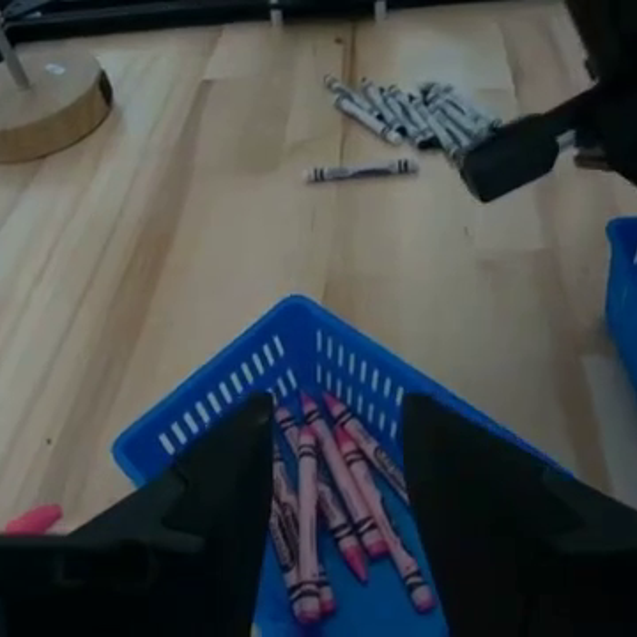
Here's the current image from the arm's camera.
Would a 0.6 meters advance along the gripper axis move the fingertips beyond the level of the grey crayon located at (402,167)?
Yep
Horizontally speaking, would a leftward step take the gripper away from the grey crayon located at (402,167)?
Yep
